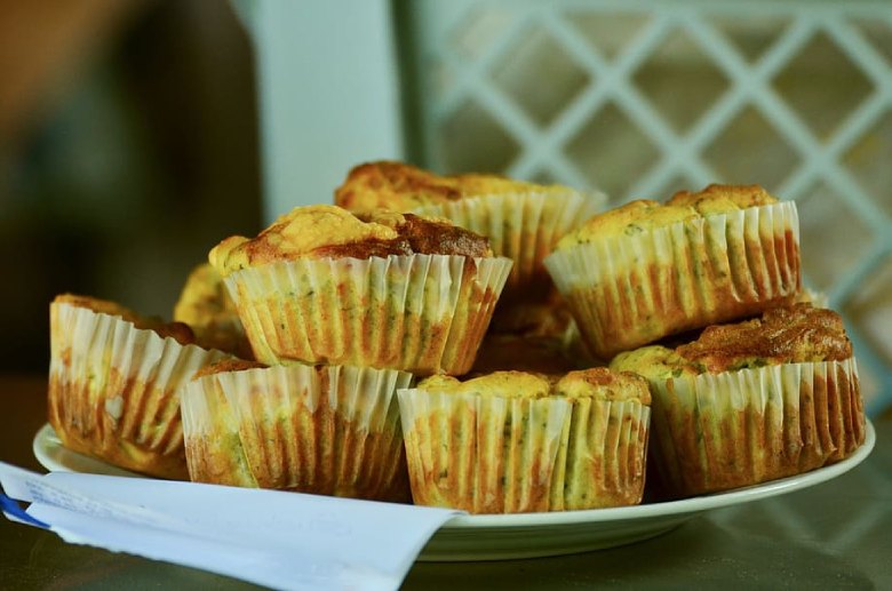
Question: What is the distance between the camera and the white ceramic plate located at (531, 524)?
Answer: Somewhere near 38 cm.

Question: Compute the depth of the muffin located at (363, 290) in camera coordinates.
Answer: The camera is 43 cm from the muffin located at (363, 290).

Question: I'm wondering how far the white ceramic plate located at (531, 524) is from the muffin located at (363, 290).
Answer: Close to 8 cm.

